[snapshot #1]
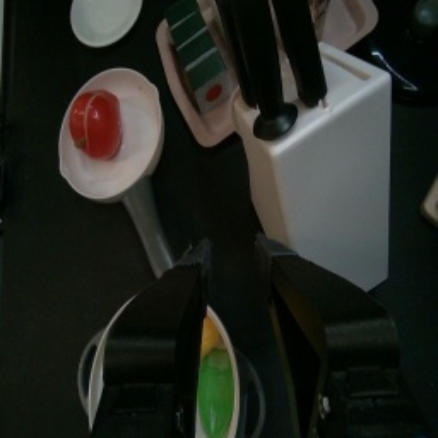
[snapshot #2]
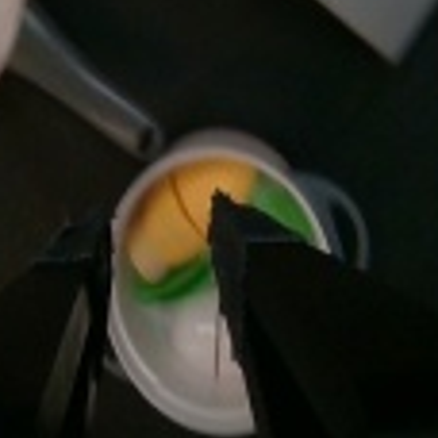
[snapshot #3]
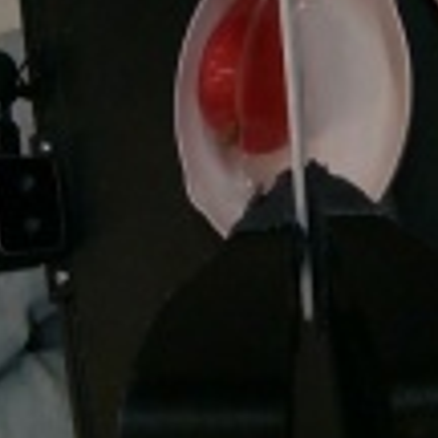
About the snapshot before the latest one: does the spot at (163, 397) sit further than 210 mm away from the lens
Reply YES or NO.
YES
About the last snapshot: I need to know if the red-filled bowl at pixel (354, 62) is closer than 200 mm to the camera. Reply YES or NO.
NO
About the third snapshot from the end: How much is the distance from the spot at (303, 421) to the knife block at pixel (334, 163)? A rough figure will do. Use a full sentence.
Taking depth into account, the spot at (303, 421) and the knife block at pixel (334, 163) are 112 mm apart.
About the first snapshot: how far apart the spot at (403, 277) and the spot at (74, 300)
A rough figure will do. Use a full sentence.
The spot at (403, 277) and the spot at (74, 300) sit about 325 mm from each other.
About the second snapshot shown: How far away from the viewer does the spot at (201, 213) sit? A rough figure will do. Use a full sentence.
Seen from the camera, the spot at (201, 213) lies at a depth of 351 mm.
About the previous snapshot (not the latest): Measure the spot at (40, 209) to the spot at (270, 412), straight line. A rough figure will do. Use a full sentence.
The real-world distance between the spot at (40, 209) and the spot at (270, 412) is approximately 275 mm.
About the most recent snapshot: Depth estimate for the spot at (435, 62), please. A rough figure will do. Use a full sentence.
The picture puts the spot at (435, 62) at a depth of 297 mm.
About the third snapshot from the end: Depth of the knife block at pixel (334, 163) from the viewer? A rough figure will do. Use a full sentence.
The camera sees the knife block at pixel (334, 163) at a depth of 165 mm.
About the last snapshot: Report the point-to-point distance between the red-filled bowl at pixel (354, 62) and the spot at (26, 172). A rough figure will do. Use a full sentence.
The distance from the red-filled bowl at pixel (354, 62) to the spot at (26, 172) is 189 mm.
